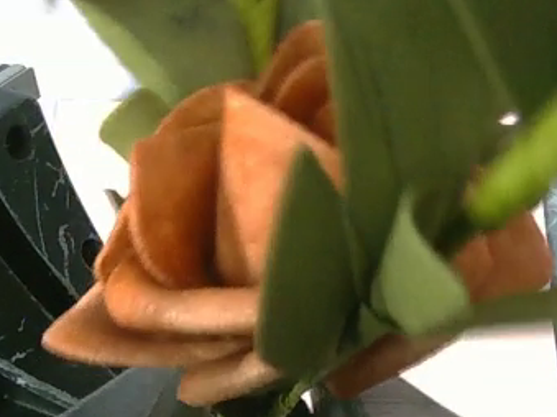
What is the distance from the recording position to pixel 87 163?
741mm

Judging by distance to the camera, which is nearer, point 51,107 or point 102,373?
point 102,373

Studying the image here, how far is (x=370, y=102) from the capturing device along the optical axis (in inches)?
3.14

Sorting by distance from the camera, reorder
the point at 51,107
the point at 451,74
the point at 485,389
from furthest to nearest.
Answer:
the point at 51,107 → the point at 485,389 → the point at 451,74

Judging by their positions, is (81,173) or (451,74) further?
(81,173)

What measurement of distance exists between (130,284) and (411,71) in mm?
48

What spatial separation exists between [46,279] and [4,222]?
0.054 ft

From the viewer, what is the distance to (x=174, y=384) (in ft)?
0.314

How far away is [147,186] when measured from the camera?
9.1cm

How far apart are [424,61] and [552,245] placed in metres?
0.345

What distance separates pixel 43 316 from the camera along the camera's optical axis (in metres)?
0.144

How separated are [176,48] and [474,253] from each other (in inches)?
2.42

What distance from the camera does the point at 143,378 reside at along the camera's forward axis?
9.8 cm

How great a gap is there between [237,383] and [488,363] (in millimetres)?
322

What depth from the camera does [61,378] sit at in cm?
14.3

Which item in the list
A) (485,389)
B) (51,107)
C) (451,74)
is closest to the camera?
(451,74)

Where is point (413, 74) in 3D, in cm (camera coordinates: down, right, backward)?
(-1.6, 1.7, -8.0)

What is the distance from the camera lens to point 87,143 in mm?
757

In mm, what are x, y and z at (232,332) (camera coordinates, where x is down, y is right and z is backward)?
(17, -6, -87)

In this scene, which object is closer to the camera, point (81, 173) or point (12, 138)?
point (12, 138)

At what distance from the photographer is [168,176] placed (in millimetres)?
92

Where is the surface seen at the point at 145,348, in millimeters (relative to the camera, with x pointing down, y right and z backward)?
(20, -19, -92)
